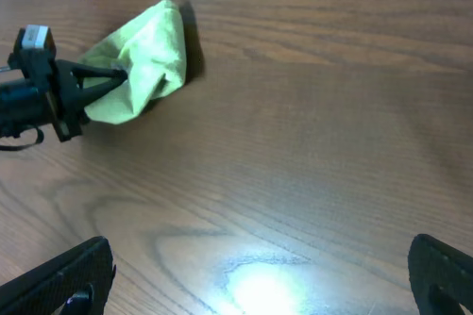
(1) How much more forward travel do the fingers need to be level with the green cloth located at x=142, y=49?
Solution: 29.9 centimeters
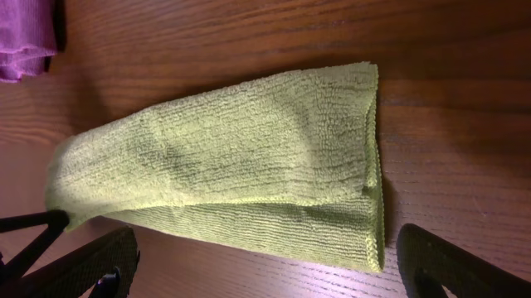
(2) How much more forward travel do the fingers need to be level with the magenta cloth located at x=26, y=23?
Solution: 24.6 centimeters
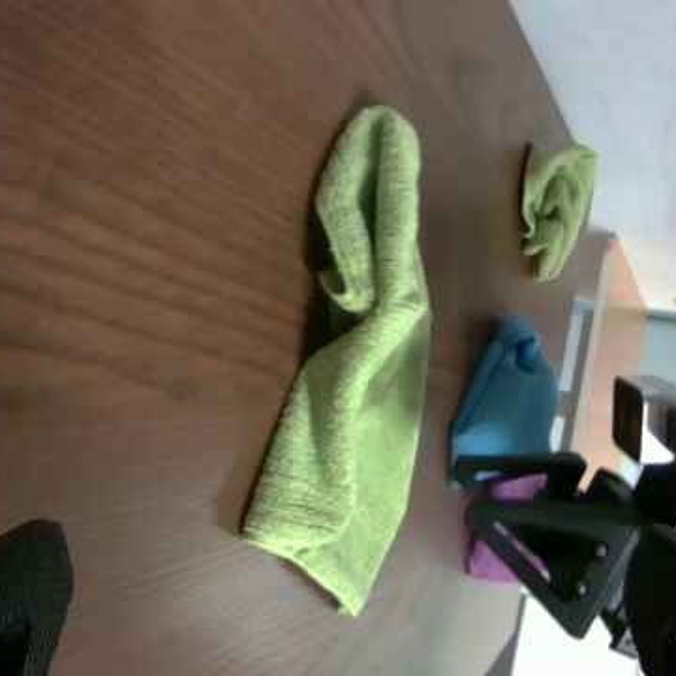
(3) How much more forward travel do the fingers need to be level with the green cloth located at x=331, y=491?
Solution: 20.0 centimeters
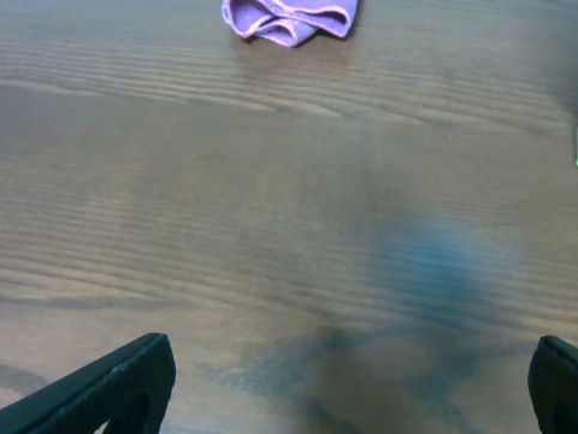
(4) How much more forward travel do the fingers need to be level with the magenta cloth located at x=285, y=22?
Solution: 35.2 centimeters
